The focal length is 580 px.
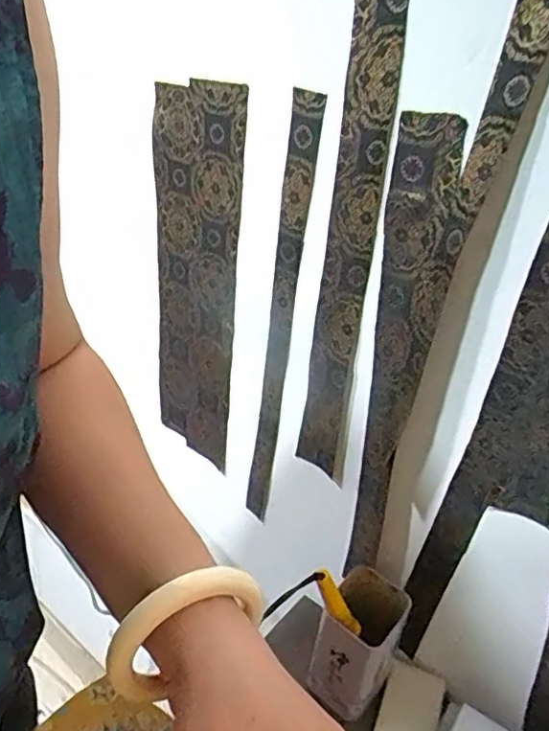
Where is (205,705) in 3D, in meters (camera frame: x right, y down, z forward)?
(-0.028, 0.136, 0.226)

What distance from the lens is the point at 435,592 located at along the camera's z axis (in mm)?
534

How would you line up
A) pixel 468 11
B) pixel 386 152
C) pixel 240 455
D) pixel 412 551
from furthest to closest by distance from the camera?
pixel 240 455 > pixel 412 551 > pixel 386 152 > pixel 468 11

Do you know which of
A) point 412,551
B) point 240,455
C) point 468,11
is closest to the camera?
point 468,11

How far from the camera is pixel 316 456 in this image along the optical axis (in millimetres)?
564

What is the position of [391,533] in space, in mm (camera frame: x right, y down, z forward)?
(107, 154, 531)

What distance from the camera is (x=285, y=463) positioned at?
1.963 feet

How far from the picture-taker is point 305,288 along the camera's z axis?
50.1cm

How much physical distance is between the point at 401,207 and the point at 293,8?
16.9 centimetres

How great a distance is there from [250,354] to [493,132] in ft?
0.98

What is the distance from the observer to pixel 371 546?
1.798ft

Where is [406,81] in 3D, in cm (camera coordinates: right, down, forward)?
(8.9, -19.2, 40.2)

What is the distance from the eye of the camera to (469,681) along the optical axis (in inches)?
20.65

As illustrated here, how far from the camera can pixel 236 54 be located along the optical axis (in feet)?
1.56

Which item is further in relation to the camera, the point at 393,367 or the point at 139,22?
the point at 139,22

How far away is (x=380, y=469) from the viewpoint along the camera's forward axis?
51.1 cm

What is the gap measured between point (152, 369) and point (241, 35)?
0.36 meters

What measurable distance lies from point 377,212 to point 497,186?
0.303 feet

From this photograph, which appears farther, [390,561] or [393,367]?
[390,561]

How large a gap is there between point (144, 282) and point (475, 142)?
1.255ft

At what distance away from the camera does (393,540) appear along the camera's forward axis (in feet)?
1.74

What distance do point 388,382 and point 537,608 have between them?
0.22m

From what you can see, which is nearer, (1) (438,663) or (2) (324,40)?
(2) (324,40)
